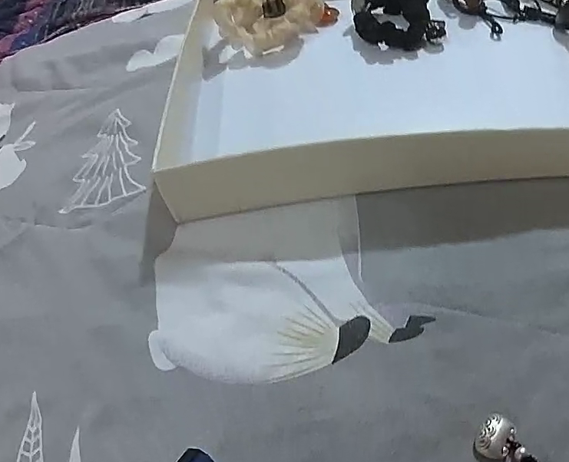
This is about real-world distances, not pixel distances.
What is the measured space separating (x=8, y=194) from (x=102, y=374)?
15.9 cm

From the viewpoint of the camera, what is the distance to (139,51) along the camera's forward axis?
0.338 meters

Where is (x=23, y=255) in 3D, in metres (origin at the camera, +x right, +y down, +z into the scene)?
(-0.143, 0.006, 0.229)

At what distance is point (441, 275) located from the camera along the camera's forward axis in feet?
0.588

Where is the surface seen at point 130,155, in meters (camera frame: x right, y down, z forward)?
(-0.089, -0.045, 0.259)

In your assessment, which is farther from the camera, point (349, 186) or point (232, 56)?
point (232, 56)

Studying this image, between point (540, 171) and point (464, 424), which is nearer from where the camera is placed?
point (464, 424)

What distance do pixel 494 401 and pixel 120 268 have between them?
0.167 metres

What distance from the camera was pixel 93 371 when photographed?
179 mm

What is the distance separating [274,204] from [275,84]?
0.099 meters

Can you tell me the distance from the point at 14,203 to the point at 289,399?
8.32 inches

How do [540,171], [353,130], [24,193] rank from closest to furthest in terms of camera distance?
1. [540,171]
2. [353,130]
3. [24,193]

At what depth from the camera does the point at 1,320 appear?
0.206 m

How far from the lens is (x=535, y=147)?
18.6 centimetres

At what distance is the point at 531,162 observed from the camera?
0.637ft

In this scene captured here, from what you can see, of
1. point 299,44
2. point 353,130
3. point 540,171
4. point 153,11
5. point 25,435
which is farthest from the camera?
point 153,11

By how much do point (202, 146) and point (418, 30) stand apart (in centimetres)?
15.3

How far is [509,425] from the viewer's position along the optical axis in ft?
0.448

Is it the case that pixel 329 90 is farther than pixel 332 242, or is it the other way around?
pixel 329 90

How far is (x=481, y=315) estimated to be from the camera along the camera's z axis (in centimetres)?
16.5

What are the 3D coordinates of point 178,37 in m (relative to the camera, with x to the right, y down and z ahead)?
(-0.087, -0.148, 0.339)

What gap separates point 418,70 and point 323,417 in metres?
0.210

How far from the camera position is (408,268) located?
18.4 cm
